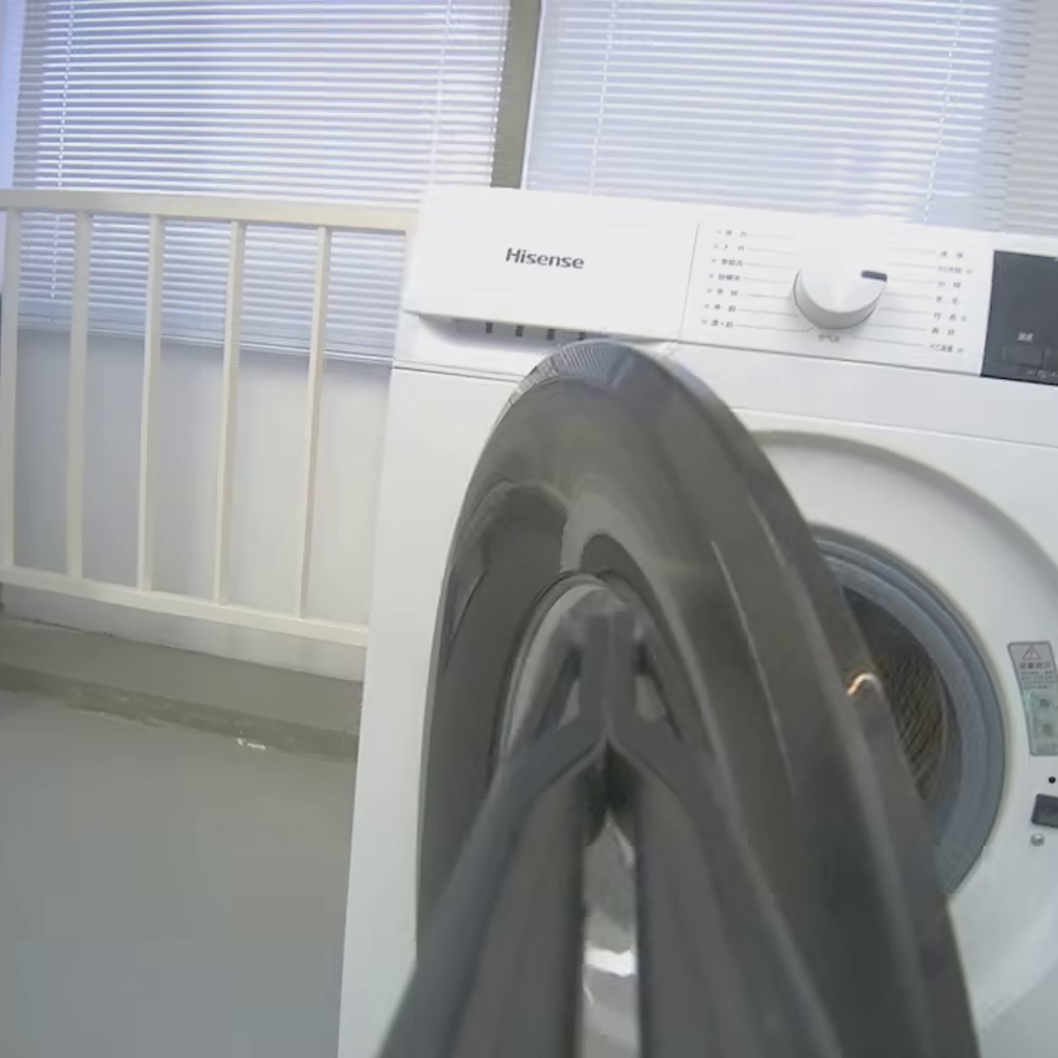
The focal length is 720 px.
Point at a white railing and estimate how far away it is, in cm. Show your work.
Pixel: (329, 218)
Opposite edges: (147, 610), (168, 196)
Apparent size = √((168 − 147)² + (610 − 196)²) = 415 px
Physical size ≈ 83.6 cm
Depth = focal length × physical size ÷ apparent size = 720 × 83.6 ÷ 415 = 145.0 cm
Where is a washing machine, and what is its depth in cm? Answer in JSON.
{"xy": [1014, 398], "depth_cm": 44.1}
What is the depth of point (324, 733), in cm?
139.1
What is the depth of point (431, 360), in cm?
49.7
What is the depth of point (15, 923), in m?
0.894
